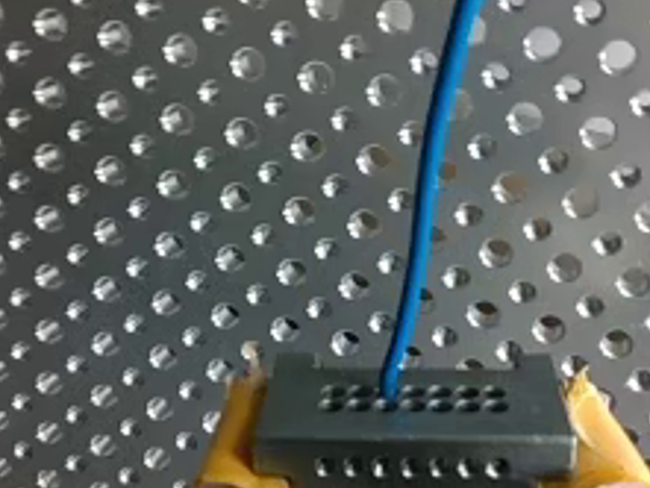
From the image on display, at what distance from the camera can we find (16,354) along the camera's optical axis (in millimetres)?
314

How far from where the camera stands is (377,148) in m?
0.256

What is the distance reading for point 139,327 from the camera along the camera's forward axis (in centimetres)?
30.0

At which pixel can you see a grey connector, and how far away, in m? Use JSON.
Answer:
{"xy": [486, 421], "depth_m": 0.114}

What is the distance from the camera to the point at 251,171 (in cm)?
26.8

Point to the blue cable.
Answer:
(433, 145)

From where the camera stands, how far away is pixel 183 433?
30.9 cm

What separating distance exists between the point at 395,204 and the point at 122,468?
0.466 ft

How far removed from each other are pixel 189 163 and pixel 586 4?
12.3 cm

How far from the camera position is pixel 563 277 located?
255 millimetres

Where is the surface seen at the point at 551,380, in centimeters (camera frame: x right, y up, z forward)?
(3.2, -1.9, 12.1)

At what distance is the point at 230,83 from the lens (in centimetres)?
26.0

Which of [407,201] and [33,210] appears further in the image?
[33,210]

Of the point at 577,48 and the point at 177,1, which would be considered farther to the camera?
the point at 177,1

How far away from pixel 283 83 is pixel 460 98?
5.1 centimetres

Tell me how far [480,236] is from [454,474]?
148mm

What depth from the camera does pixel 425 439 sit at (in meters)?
0.112

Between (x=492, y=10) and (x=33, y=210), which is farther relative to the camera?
(x=33, y=210)

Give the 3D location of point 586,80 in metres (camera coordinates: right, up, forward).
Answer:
(0.070, 0.044, 0.234)
